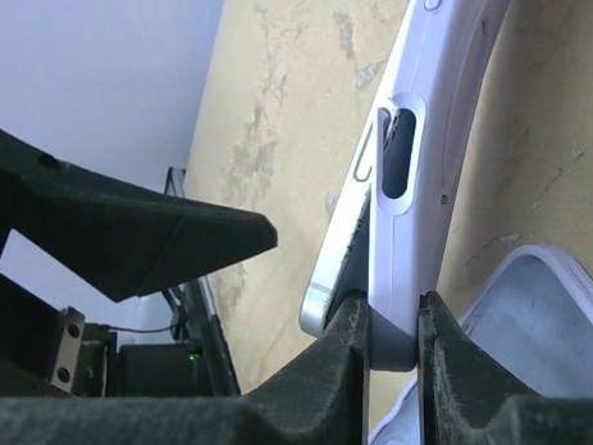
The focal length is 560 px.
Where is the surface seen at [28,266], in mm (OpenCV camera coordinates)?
(-298, 51, 695)

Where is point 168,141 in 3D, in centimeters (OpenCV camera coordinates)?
(-13.9, -9.0, 66.5)

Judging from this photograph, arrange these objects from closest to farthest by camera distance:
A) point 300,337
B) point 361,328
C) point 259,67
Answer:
point 361,328, point 300,337, point 259,67

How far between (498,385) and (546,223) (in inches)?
3.89

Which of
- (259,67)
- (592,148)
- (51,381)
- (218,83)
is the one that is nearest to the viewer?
(592,148)

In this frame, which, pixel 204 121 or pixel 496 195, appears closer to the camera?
pixel 496 195

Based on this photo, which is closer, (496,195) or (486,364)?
(486,364)

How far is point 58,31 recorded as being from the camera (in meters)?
0.57

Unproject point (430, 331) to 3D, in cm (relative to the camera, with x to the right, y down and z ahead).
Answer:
(2.7, 2.2, 10.7)

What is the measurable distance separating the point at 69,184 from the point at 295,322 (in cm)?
16.5

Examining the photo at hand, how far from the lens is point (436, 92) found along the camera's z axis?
0.12 m

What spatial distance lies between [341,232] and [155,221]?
9.8 centimetres

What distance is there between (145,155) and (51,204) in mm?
477

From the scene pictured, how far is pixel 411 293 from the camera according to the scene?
0.407 ft

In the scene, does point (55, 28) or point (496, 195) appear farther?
point (55, 28)

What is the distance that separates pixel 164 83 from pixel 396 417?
1.620ft

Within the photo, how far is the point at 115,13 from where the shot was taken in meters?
0.58

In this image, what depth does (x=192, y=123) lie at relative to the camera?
2.167 feet

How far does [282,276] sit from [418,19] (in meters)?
0.25

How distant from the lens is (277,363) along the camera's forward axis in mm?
355

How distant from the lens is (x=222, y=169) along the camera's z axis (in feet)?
1.68

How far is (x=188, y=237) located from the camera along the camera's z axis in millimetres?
218

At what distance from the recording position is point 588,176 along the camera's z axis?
0.15 metres
